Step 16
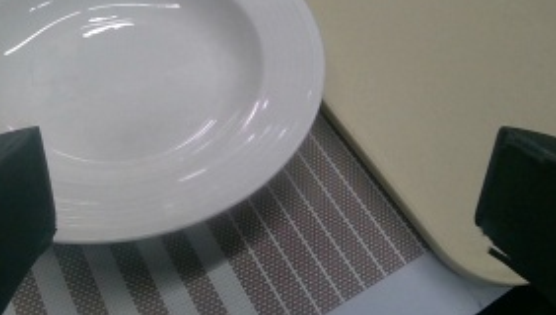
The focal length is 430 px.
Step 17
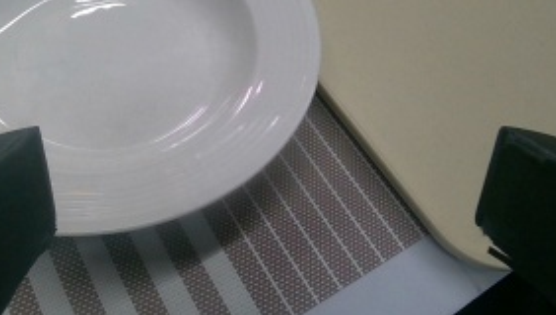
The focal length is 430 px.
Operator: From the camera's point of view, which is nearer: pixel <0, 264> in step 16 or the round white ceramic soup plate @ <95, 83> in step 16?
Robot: pixel <0, 264> in step 16
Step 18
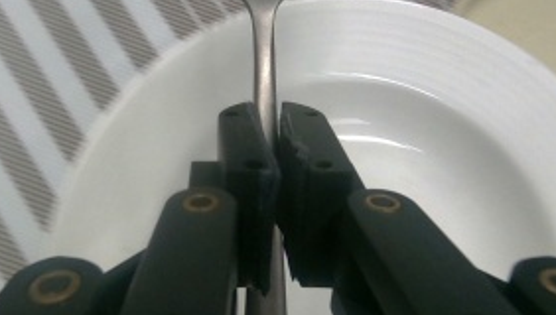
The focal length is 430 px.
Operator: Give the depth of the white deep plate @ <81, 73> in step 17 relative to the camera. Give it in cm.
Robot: 21.8 centimeters
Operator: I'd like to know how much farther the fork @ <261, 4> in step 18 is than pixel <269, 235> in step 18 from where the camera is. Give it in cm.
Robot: 3.6 centimeters
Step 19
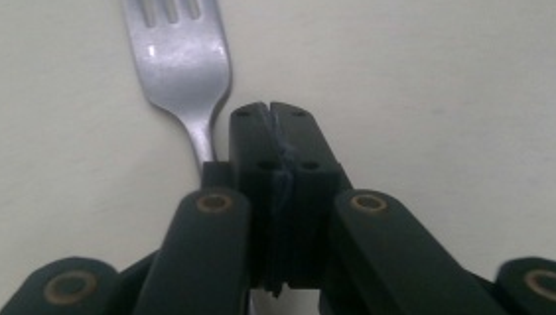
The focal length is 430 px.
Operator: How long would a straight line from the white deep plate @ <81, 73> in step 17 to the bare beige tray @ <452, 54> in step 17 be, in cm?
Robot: 21.4 centimeters
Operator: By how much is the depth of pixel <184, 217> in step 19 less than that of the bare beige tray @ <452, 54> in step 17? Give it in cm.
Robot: 19.6 centimeters
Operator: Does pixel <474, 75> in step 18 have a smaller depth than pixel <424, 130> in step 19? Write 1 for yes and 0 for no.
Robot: 0
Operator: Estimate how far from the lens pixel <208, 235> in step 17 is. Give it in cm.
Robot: 19.3 centimeters
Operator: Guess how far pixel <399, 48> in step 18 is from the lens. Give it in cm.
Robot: 16.9 centimeters
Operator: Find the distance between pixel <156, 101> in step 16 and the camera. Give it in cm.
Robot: 22.9 centimeters
